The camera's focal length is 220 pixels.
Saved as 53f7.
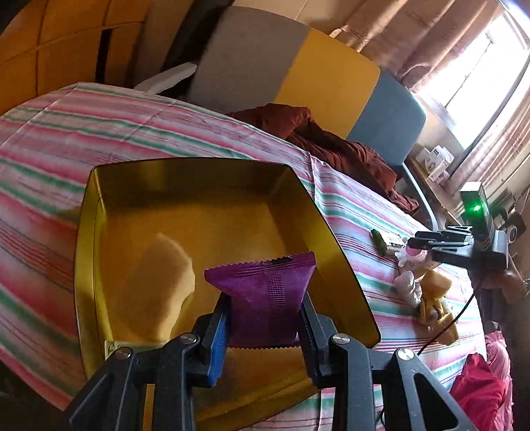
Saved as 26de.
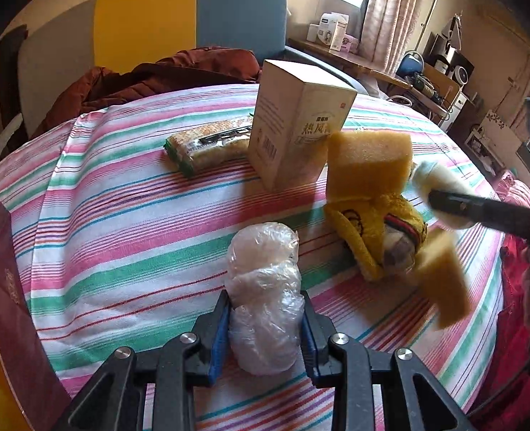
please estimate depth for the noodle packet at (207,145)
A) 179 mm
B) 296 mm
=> A
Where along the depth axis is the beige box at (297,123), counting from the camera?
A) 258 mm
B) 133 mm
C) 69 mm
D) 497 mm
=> B
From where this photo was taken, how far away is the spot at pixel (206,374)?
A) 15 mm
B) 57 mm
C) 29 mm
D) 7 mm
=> B
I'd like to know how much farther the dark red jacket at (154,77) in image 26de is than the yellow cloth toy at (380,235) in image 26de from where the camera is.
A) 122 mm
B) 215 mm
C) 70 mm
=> B
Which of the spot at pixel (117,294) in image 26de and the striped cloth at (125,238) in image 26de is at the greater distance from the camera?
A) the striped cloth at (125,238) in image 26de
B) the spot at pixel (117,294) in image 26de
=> A
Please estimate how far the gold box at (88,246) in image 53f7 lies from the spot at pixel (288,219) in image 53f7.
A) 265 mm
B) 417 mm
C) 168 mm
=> A
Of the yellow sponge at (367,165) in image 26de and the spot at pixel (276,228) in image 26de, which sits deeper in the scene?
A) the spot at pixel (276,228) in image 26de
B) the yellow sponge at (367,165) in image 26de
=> B
